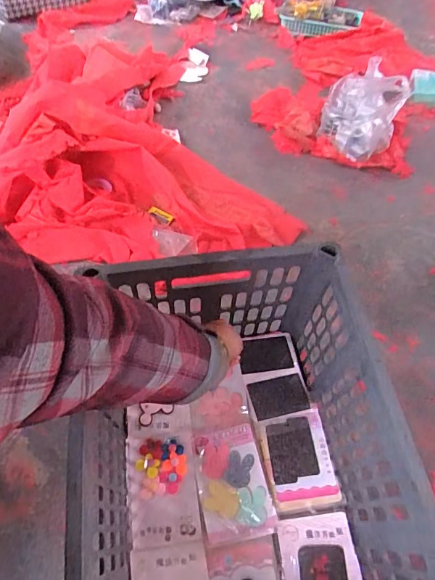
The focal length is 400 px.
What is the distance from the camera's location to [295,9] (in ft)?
4.08

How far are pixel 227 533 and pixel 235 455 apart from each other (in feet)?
0.32

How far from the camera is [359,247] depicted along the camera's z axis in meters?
0.87

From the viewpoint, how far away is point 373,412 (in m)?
0.46

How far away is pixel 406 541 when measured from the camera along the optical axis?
1.359ft

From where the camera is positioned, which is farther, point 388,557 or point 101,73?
point 101,73

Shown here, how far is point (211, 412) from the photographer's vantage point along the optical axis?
0.63 meters

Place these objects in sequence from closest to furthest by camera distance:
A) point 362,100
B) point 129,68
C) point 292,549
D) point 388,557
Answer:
1. point 388,557
2. point 292,549
3. point 362,100
4. point 129,68

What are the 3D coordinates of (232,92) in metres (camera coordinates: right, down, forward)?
(0.043, -0.575, 1.171)

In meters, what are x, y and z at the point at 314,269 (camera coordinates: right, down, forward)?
(0.129, -0.028, 0.538)

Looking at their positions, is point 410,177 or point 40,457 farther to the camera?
point 410,177

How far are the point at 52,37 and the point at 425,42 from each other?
3.912 feet

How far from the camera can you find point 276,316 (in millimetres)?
664

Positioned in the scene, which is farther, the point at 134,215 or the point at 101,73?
the point at 101,73

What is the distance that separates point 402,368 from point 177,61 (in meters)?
1.05

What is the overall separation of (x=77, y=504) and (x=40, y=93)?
0.75 metres

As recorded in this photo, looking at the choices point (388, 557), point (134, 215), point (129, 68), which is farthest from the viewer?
point (129, 68)

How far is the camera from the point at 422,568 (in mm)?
392

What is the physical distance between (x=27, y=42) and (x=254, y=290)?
4.128 feet

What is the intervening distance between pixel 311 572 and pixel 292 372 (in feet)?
0.88

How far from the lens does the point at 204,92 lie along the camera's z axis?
118.2cm

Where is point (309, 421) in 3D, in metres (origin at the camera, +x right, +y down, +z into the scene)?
(0.139, 0.200, 0.612)

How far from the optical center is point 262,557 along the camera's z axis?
529mm
